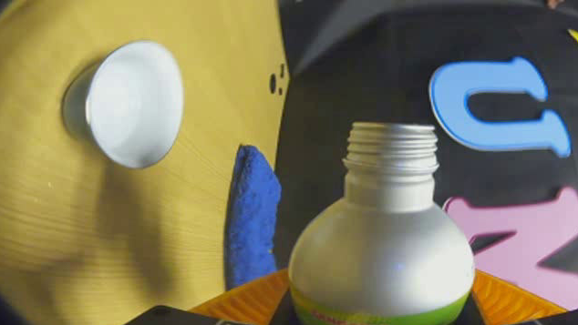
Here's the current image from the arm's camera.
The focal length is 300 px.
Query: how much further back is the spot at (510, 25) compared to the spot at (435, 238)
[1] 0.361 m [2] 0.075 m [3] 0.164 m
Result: 1
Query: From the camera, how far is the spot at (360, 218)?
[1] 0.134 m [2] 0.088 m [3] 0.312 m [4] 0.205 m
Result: 2
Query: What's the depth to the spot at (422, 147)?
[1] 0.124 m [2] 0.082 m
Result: 2
